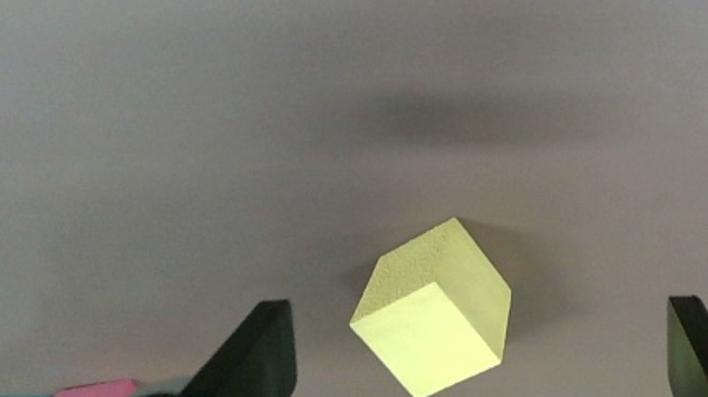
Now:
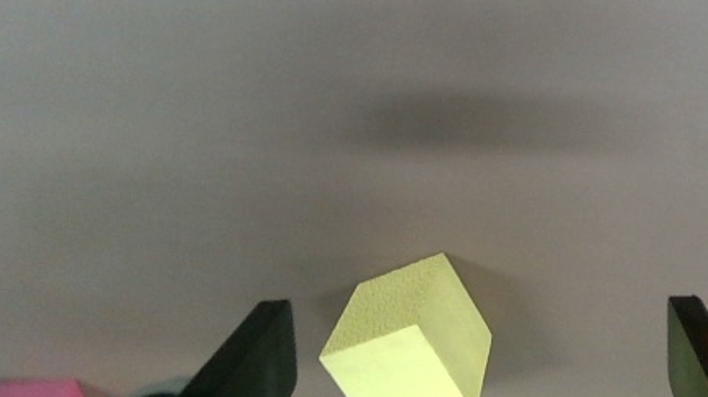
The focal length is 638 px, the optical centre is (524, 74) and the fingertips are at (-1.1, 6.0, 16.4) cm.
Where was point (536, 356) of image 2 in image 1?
[556, 305]
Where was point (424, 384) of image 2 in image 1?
[450, 338]
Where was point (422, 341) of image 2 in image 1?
[443, 298]
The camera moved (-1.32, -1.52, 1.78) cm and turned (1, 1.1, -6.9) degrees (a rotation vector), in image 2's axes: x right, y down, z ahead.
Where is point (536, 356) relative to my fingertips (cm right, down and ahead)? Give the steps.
Match in image 1: (556, 305)
Lens distortion: small
With the camera's turn undone = (556, 305) rotated by (-1, -1.1, 6.9) degrees = (515, 319)
Parallax in y = 319 - 356 = -37 px
Pixels from centre = 319 - 74 = 245 px
Depth = (focal length * move down - pixels from centre * move ahead) / parallax = (638 * (-1.52) - 245 * 1.78) / (-37) = (-969.76 - 436.1) / (-37) = -1405.86 / (-37) = 38.0 cm
Right of the camera: about 0.7 cm
Down from the camera: about 17.0 cm
Offset = (right, down, depth) - fingertips = (0.7, 17.0, 38.0) - (-1.1, 6.0, 16.4) = (1.8, 11.0, 21.6) cm
If I closed now, would that point be between the fingertips? no
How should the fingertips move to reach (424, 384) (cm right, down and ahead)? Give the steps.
Match in image 1: (450, 338)
Lens distortion: small
With the camera's turn undone = (450, 338) rotated by (-1, -1.1, 6.9) degrees = (405, 340)
Parallax in y = 340 - 384 = -44 px
Pixels from centre = 340 - 74 = 266 px
Depth = (focal length * move down - pixels from centre * move ahead) / parallax = (638 * (-1.52) - 266 * 1.78) / (-44) = (-969.76 - 473.48) / (-44) = -1443.24 / (-44) = 32.8 cm
Right of the camera: about -5.2 cm
Down from the camera: about 16.1 cm
Offset = (right, down, depth) - fingertips = (-5.2, 16.1, 32.8) - (-1.1, 6.0, 16.4) = (-4.1, 10.1, 16.4) cm
If I closed now, would that point be between the fingertips? no
